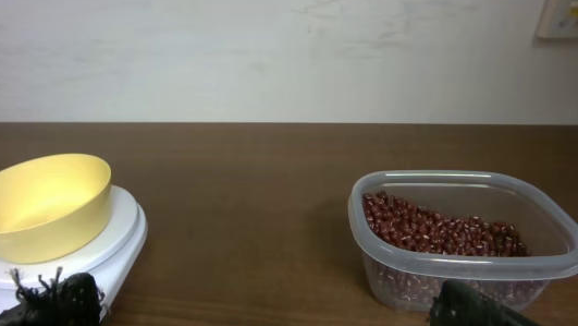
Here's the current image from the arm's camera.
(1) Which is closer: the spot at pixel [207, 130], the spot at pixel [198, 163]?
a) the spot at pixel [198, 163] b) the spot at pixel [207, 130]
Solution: a
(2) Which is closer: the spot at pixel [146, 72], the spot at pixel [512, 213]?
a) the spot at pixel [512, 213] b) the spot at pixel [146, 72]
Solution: a
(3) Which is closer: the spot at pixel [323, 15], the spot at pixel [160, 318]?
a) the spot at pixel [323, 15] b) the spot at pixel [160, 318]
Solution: b
